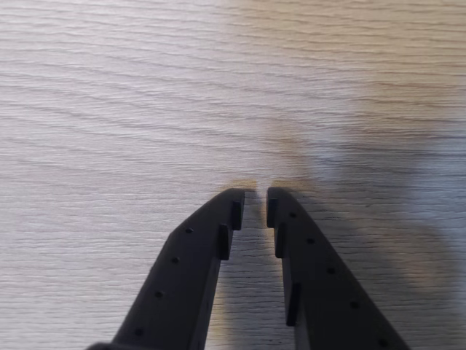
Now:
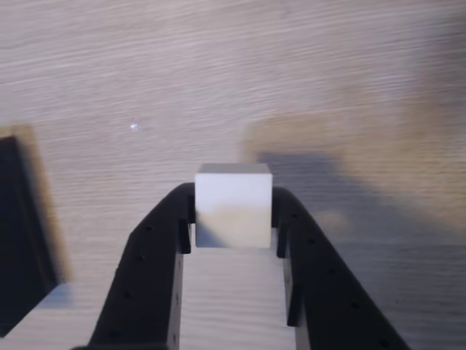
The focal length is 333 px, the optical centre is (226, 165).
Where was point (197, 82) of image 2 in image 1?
out of view
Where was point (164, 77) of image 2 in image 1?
out of view
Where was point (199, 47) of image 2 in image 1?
out of view
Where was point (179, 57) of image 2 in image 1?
out of view
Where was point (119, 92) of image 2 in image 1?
out of view
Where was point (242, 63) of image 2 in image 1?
out of view
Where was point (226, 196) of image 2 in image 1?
out of view
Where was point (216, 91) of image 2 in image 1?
out of view
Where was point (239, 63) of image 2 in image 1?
out of view
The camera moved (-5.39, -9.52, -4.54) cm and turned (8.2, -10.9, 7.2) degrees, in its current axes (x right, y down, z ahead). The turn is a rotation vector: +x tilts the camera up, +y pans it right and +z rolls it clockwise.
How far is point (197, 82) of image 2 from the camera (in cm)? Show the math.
In image 1: out of view, so can't triangulate
Depth by eye ≈ 20.2 cm
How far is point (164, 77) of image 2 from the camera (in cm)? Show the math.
In image 1: out of view, so can't triangulate
Depth by eye ≈ 20.7 cm
